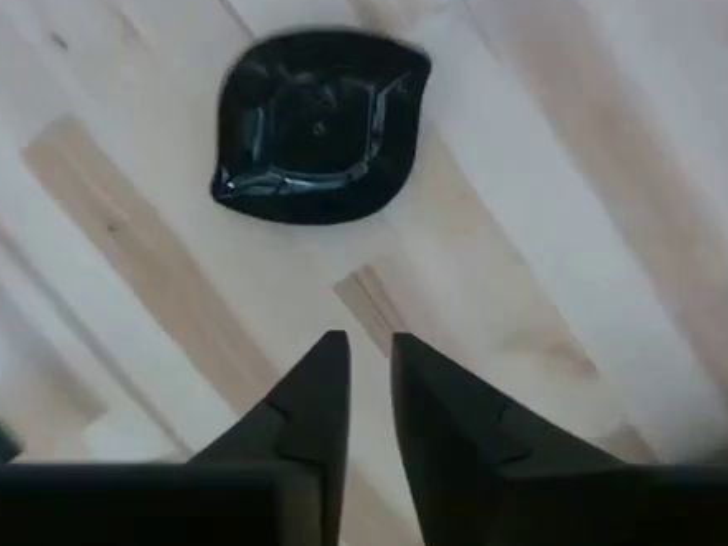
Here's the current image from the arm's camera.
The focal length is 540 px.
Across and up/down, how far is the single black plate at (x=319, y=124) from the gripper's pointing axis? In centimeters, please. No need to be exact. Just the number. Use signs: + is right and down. (-1, -3)
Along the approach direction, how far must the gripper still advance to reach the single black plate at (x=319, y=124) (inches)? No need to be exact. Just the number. 6
